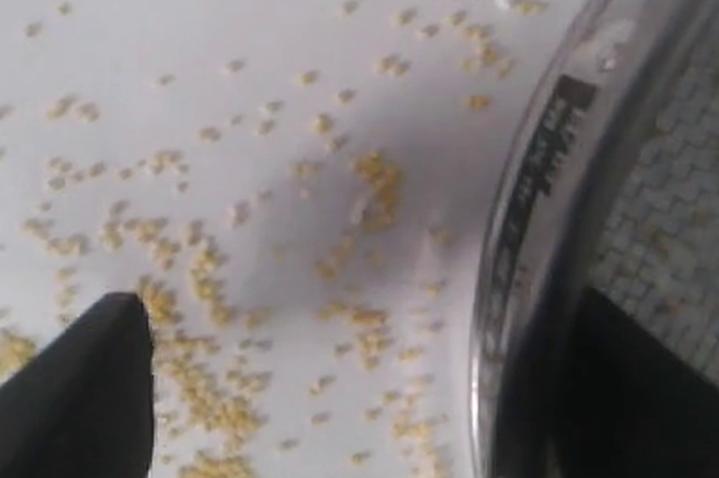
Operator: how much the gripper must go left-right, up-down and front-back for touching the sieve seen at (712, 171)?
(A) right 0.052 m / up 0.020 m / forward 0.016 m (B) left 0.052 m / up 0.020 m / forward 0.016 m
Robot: (A) right 0.052 m / up 0.020 m / forward 0.016 m
